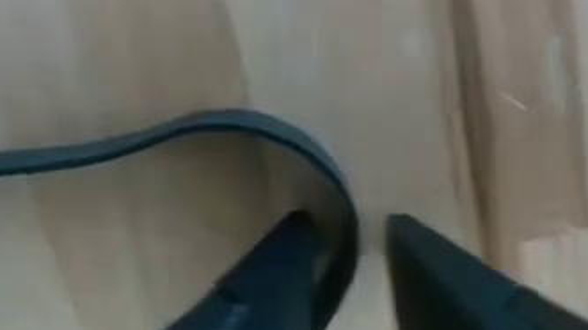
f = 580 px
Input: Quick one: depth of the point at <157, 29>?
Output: 0.098 metres
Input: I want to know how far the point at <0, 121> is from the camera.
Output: 0.102 metres
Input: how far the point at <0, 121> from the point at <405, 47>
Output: 0.072 metres
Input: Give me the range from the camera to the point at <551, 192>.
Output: 0.106 metres
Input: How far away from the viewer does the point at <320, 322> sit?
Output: 0.112 metres
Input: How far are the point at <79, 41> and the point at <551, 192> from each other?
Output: 0.088 metres
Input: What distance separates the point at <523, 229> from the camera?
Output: 0.108 metres
